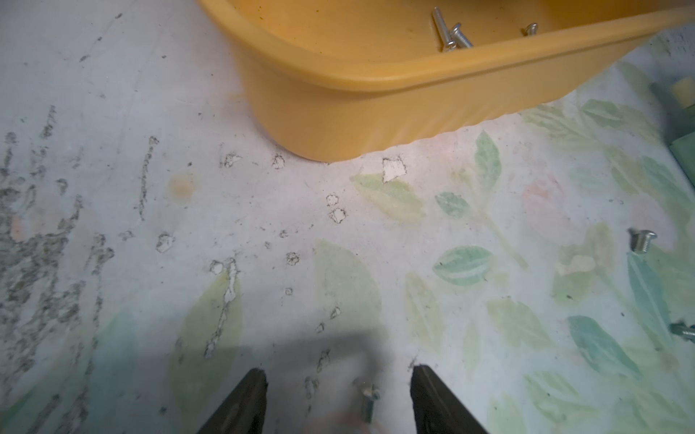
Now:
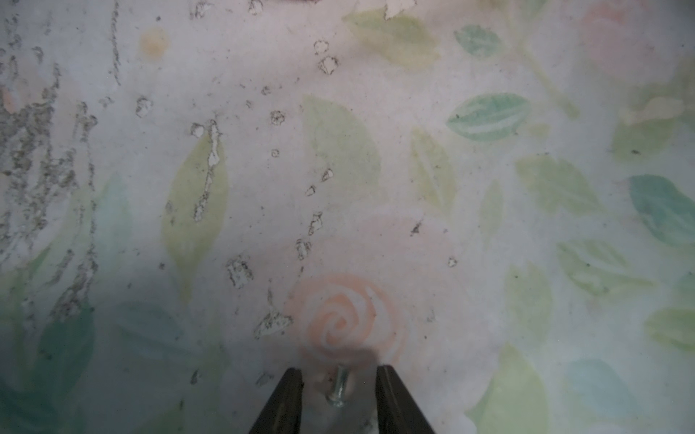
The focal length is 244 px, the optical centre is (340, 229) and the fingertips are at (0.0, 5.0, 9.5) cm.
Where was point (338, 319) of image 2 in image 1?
out of view
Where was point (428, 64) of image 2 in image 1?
[417, 220]
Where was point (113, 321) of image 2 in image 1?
out of view
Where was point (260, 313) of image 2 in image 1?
out of view
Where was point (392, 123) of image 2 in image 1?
[390, 267]
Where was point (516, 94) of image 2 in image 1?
[482, 247]
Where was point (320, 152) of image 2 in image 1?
[329, 291]
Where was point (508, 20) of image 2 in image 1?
[473, 190]
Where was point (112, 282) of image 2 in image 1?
[102, 431]
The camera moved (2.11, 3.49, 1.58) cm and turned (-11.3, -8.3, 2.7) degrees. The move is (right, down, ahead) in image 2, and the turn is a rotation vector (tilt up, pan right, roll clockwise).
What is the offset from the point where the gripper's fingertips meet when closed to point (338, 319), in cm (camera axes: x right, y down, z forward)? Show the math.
In image 1: out of view, so can't triangulate
Estimated depth ≈ 9.7 cm
Right of the camera ≈ -0.1 cm
Down from the camera ≈ 3.3 cm
From the fingertips = (right, down, depth) - fingertips = (-0.1, 3.3, 9.7) - (0.0, 5.0, 9.5) = (-0.1, -1.7, 0.2) cm
Would the fingertips close on that exact spot? maybe
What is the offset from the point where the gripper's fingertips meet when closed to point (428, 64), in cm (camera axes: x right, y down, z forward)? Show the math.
In image 1: (417, 220)
Lens distortion: small, but non-square pixels can throw off triangulation
Estimated depth ≈ 10.7 cm
Right of the camera ≈ 3.9 cm
Down from the camera ≈ -6.8 cm
From the fingertips = (right, down, depth) - fingertips = (3.9, -6.8, 10.7) - (0.0, 5.0, 9.5) = (3.9, -11.8, 1.2) cm
Would the fingertips close on that exact spot? no
